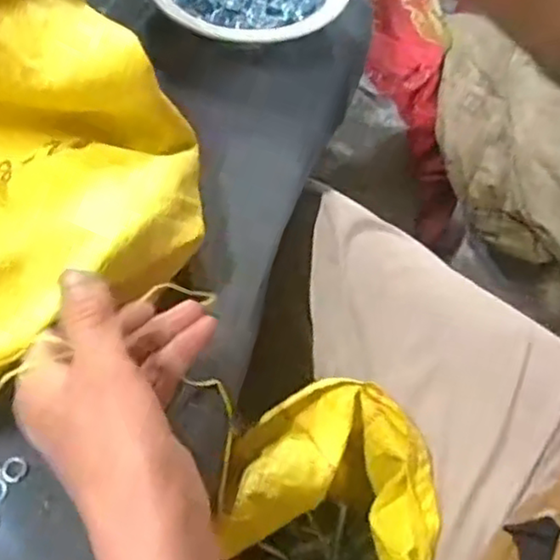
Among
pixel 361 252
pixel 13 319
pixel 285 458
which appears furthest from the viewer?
pixel 361 252

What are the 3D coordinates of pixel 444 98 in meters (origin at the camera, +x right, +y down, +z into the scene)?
(0.194, -0.224, 0.811)

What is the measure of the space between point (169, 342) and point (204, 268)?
0.352 feet

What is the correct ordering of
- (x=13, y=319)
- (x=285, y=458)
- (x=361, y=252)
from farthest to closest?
(x=361, y=252) > (x=285, y=458) > (x=13, y=319)

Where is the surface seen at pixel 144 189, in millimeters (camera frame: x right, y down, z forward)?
(-79, -54, 372)

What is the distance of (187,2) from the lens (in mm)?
522

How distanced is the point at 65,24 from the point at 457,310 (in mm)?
354

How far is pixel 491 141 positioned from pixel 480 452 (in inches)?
16.04

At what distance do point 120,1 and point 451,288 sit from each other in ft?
1.254

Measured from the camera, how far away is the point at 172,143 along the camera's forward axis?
16.08 inches

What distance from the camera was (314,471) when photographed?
459 mm

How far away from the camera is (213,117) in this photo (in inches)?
18.99

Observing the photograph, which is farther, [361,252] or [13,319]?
[361,252]

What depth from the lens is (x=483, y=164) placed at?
0.774 meters

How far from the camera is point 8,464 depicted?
13.94 inches

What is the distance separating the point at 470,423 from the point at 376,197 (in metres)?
0.405

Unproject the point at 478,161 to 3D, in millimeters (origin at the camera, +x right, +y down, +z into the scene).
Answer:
(220, -139, 776)

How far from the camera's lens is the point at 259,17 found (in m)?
0.529

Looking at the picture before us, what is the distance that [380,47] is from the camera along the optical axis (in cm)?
74.2

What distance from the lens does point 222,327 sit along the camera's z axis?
0.434 m

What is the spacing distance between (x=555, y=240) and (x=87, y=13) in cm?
53.7
